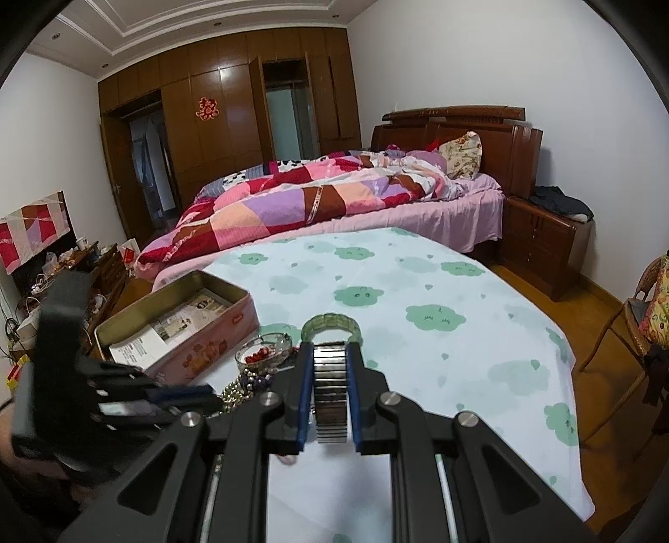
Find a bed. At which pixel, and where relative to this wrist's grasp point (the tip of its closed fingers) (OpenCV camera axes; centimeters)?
[439,217], offset (54.6, -36.1, 99.5)

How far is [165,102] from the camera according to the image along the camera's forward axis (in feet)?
6.897

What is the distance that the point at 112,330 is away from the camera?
26.3 centimetres

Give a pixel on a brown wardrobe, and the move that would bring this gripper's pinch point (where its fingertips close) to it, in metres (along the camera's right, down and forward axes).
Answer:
(218, 138), offset (-1.371, -1.889, 2.515)

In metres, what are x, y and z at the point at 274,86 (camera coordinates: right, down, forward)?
(-0.772, -2.977, 2.926)

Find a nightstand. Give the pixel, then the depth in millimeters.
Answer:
(540, 247), 1045 millimeters

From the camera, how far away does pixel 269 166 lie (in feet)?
6.694

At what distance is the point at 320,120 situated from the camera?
2.913 meters

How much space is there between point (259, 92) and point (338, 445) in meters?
3.412

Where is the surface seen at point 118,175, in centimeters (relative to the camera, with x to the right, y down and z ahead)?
(-274.9, -145.3, 231.0)

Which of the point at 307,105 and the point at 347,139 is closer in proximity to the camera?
the point at 307,105

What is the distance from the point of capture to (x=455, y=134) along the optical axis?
4.961 feet

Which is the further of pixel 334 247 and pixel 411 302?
pixel 334 247

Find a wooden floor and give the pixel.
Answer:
(594,318)

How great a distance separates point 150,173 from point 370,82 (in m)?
3.925

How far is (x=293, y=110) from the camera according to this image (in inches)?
132.37

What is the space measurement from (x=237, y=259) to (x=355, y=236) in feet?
0.764

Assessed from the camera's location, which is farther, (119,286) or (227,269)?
(119,286)

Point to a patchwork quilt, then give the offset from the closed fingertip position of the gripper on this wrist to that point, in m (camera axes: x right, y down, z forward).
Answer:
[293,201], offset (-0.139, -0.385, 0.890)

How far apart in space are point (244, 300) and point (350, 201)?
90.6 cm

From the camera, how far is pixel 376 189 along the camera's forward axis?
1161 mm

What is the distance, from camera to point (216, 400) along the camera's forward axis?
177 millimetres
